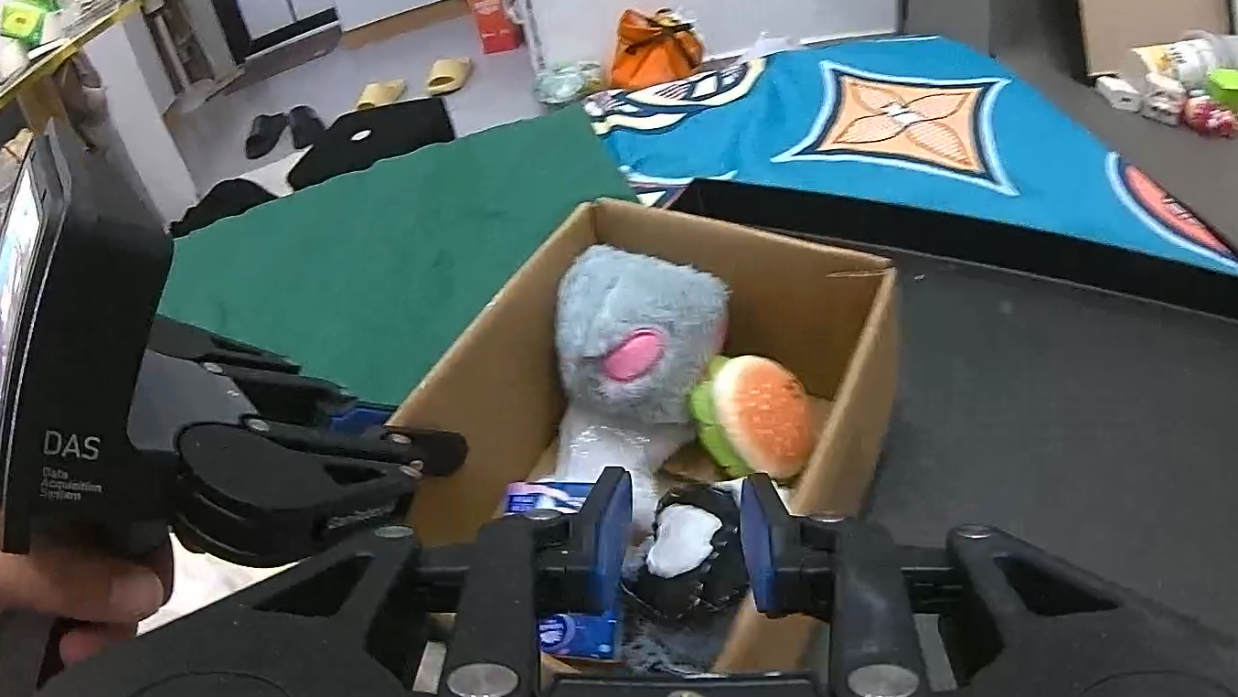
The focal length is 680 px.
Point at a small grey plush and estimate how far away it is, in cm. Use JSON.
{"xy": [637, 330], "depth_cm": 26.7}
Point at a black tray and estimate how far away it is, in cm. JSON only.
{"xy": [1110, 404], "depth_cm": 30.9}
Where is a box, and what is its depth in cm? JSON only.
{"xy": [500, 33], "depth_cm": 192.5}
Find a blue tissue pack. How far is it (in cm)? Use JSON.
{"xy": [571, 636], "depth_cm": 23.4}
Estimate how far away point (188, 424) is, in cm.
14.4
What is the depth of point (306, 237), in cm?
54.5
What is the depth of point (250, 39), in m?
2.558
